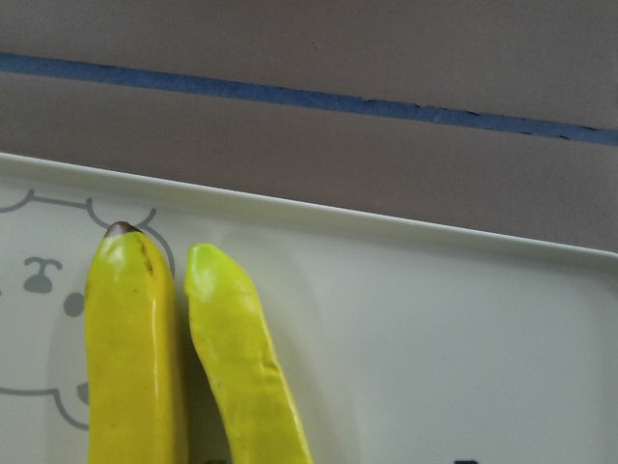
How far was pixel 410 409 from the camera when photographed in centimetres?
21.2

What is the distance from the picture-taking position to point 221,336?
17.7cm

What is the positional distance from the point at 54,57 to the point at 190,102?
7.0 centimetres

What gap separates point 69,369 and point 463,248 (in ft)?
0.636

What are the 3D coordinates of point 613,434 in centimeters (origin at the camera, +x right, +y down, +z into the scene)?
(15.3, 10.1, 22.5)

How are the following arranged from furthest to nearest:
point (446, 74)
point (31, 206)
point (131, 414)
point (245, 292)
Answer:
1. point (446, 74)
2. point (31, 206)
3. point (245, 292)
4. point (131, 414)

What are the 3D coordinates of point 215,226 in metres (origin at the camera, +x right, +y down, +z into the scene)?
(-0.045, -0.004, 0.216)

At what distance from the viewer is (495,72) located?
0.262 metres

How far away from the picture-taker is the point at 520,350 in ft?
0.744

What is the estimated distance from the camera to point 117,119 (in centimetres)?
22.2

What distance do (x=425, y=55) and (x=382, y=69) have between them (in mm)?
28

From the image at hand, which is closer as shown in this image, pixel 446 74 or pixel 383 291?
pixel 383 291

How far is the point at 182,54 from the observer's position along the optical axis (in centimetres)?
23.4

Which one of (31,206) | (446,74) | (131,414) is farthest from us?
(446,74)

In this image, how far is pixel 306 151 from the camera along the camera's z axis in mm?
234

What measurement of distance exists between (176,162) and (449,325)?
158 mm

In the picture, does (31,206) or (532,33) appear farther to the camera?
(532,33)

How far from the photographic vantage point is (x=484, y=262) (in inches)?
9.19

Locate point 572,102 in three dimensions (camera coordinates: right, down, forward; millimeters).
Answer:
(156, -78, 266)

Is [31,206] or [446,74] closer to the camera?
[31,206]

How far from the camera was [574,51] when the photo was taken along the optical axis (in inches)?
10.81

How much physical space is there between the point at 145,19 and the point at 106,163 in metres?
0.082
